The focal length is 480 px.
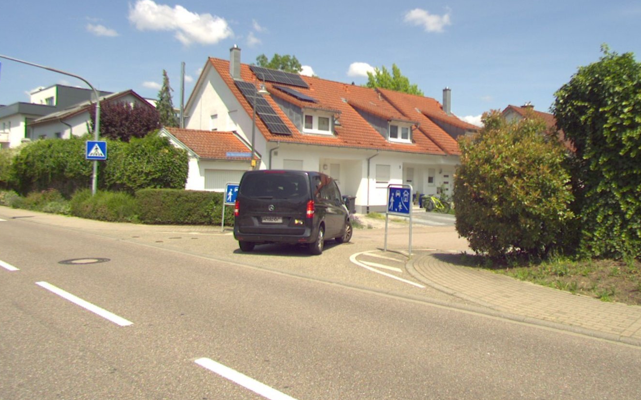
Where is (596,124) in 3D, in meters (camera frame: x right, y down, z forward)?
(4.47, -1.19, 7.37)

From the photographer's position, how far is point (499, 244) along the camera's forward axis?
8.99m

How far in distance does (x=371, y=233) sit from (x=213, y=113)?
527 inches

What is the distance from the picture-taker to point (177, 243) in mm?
12674

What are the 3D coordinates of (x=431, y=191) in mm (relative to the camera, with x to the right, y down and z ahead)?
(7296, -568, 30963)

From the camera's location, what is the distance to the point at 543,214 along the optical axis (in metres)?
8.88

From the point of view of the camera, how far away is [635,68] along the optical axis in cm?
705

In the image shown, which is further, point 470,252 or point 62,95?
point 62,95

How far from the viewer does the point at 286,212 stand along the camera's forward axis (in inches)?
395

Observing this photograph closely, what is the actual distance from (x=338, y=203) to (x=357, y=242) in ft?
6.52

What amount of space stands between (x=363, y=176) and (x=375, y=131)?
129 inches

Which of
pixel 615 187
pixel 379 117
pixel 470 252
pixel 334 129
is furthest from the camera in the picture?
pixel 379 117

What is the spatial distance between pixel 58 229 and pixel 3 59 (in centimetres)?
710

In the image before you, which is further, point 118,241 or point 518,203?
point 118,241

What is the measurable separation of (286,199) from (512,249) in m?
4.61

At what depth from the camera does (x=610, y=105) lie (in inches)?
274

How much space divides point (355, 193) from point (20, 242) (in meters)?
16.6

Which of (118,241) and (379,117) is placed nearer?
(118,241)

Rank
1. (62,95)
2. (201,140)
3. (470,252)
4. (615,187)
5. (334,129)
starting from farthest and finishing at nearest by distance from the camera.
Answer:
(62,95), (334,129), (201,140), (470,252), (615,187)

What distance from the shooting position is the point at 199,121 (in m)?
29.1

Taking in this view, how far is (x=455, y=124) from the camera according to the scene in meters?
30.7

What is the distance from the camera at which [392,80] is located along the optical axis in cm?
5456

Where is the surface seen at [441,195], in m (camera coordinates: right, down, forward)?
(8.11, -0.28, 31.57)
